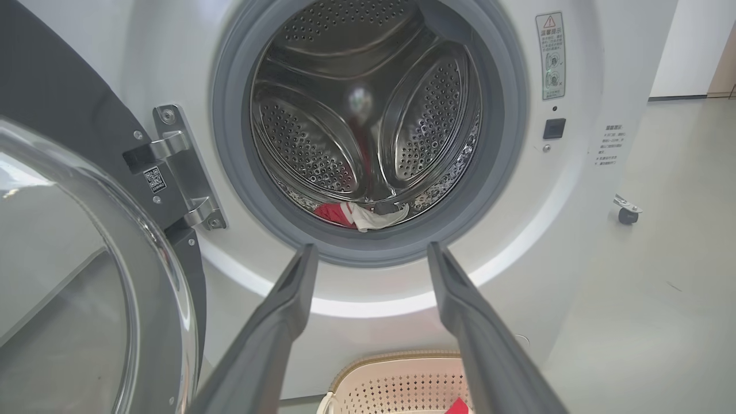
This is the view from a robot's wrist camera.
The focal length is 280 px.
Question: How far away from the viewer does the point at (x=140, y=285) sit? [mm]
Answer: 192 millimetres

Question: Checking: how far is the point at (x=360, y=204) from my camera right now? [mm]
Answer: 385 millimetres

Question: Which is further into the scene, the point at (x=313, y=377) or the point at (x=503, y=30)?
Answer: The point at (x=313, y=377)

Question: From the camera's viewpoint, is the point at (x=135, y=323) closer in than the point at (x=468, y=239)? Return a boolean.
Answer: True

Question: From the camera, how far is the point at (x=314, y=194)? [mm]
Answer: 367 millimetres

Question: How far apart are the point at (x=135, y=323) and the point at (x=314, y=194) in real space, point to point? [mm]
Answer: 219 millimetres

